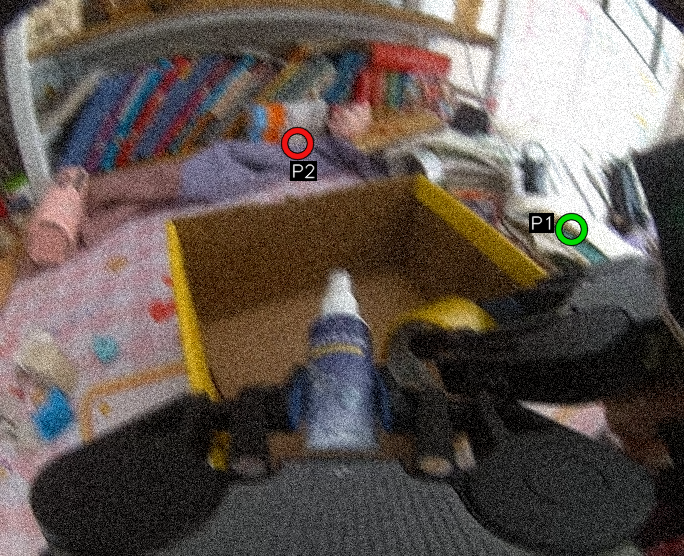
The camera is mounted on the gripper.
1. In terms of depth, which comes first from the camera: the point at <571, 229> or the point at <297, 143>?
point at <571, 229>
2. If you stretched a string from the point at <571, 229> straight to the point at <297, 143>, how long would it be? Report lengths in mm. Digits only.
502
